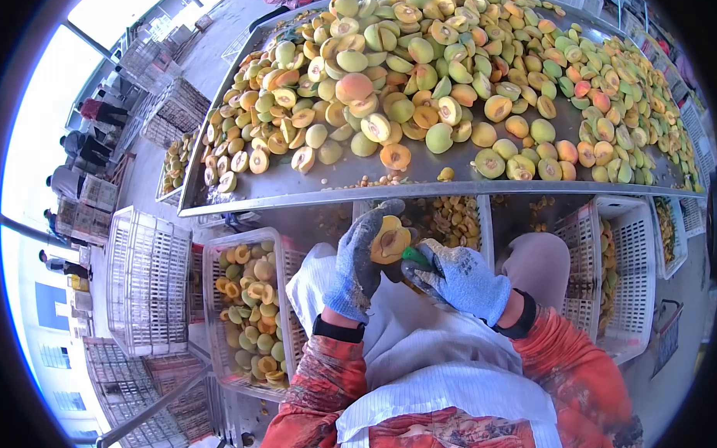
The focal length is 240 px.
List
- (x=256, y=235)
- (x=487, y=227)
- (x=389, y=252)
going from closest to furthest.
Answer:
(x=389, y=252)
(x=487, y=227)
(x=256, y=235)

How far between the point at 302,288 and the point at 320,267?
0.177ft

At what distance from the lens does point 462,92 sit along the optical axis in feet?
1.396

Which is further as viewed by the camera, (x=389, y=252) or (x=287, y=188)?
(x=287, y=188)

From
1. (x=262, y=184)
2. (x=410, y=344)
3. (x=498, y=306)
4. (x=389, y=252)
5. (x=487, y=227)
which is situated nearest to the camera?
(x=498, y=306)

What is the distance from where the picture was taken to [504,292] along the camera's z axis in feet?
0.735

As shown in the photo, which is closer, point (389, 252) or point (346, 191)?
point (389, 252)

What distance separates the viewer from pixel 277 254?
0.635 metres

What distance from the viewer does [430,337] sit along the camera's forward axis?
1.202ft

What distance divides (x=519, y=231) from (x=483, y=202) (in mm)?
369

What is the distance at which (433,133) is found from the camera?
1.431ft

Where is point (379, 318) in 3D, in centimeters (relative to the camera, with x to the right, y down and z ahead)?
(4.1, 18.6, 44.4)

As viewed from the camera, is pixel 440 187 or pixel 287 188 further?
pixel 287 188

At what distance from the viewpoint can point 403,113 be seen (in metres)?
0.452

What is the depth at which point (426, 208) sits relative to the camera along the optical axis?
0.694m

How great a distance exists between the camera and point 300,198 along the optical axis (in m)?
0.474

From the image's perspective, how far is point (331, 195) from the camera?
0.454 metres

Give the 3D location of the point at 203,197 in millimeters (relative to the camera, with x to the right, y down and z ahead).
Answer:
(-512, -90, 659)

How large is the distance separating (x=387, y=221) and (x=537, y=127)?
434mm

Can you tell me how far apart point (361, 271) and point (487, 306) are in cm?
15.2

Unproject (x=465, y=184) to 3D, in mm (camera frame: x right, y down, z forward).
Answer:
(193, -71, 392)

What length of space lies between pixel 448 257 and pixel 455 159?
0.289 metres

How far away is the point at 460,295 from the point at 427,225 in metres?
0.452
